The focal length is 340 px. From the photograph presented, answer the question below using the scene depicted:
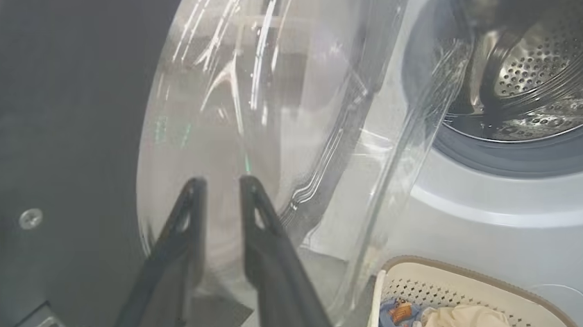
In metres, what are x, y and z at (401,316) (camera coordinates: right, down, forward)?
(0.185, 0.262, 0.627)

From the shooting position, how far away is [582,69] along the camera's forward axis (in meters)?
0.76

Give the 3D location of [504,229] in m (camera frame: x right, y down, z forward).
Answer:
(0.324, 0.102, 0.580)

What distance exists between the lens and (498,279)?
1.966 feet

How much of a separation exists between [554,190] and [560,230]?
0.209 feet

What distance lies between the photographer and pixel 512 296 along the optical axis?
0.60 m

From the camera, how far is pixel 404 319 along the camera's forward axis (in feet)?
2.05

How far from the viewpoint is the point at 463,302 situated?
2.047 ft

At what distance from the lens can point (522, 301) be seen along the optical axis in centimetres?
59.3

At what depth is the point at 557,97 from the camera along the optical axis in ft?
2.57

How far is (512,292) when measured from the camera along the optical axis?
0.59 m

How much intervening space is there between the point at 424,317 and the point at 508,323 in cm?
12.0

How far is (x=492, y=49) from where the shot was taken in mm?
774

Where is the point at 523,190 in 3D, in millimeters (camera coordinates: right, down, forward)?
(341, 40, 560)

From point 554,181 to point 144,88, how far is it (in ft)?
1.99
